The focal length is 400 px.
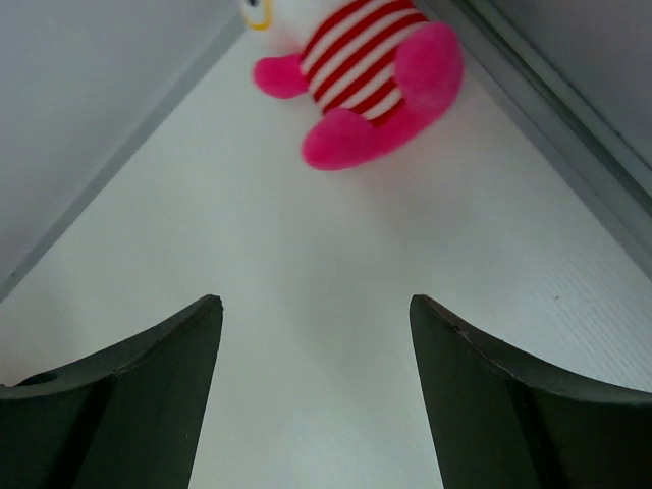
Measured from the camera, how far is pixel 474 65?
0.260 m

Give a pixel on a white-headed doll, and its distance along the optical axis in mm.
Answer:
[362,83], 230 mm

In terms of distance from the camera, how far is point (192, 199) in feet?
1.168

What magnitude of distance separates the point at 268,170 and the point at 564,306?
230 mm

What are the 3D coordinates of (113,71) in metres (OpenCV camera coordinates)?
(-0.181, -0.150, 0.336)

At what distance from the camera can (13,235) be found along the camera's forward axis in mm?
433

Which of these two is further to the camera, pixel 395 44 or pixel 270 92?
pixel 270 92

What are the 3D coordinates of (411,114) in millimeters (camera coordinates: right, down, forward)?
(50, -79, 236)

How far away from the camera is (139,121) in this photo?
0.384m

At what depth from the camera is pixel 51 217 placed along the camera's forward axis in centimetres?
43.3

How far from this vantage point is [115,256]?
1.298ft

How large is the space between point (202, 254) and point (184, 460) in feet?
0.844

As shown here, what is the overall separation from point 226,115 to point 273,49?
93 millimetres

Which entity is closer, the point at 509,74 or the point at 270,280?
the point at 509,74

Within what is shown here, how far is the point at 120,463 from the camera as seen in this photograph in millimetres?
74

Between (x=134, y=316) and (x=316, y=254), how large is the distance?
0.204 m

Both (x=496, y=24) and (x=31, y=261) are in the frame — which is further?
(x=31, y=261)

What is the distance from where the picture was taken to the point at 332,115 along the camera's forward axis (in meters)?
0.241
